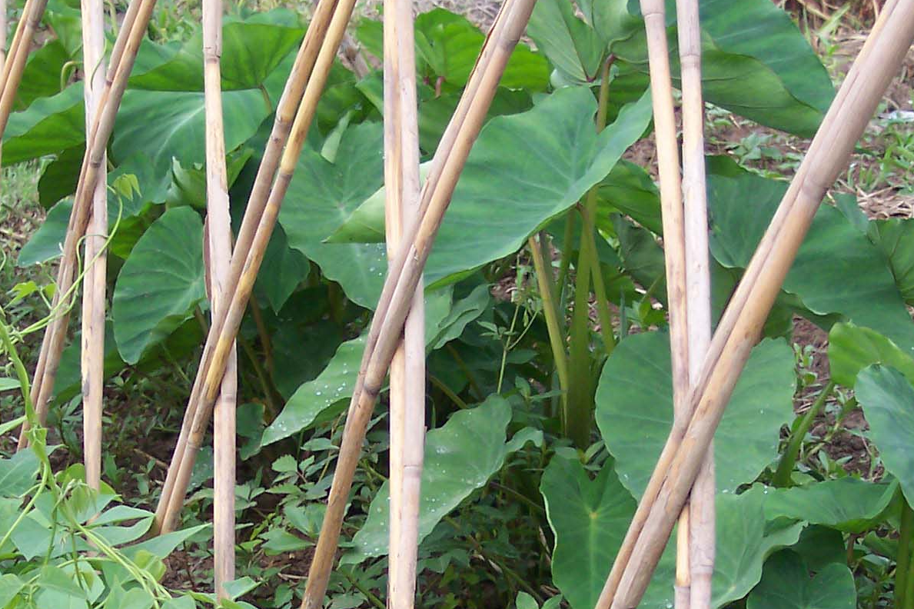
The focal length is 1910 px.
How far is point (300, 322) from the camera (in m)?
2.765
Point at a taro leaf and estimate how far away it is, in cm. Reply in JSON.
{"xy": [517, 179], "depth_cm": 222.0}
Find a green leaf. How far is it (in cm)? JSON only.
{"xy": [728, 31], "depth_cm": 237.6}
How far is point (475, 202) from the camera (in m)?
2.194
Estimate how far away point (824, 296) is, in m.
2.200
